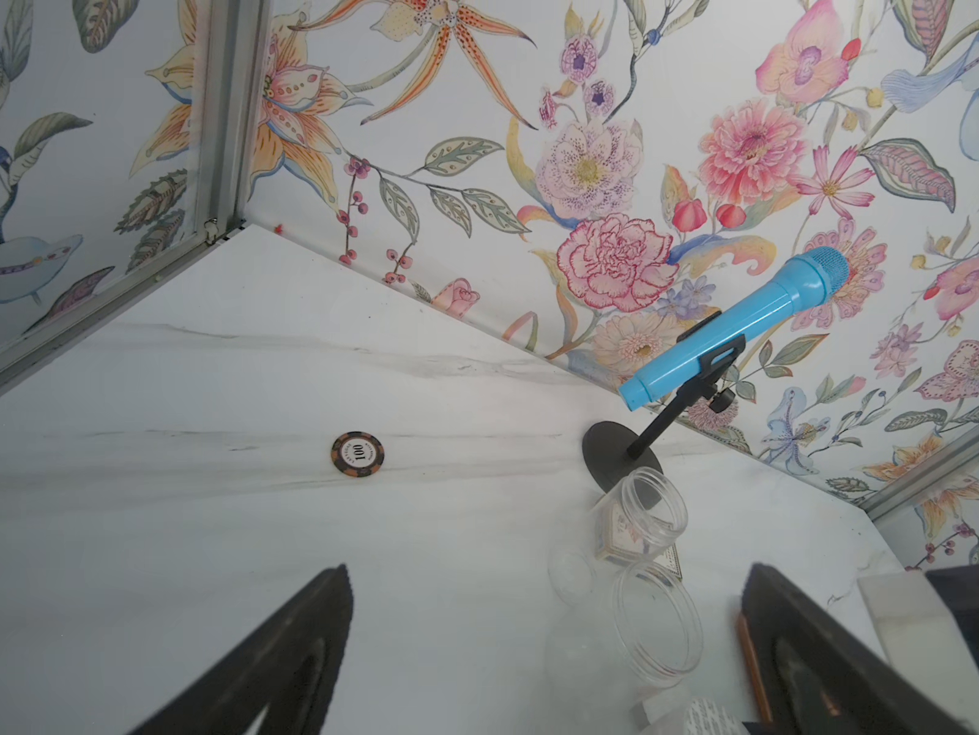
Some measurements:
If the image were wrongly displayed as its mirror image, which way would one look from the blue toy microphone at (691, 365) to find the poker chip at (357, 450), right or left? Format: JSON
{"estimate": "right"}

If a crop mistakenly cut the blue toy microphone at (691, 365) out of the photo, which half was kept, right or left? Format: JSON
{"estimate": "left"}

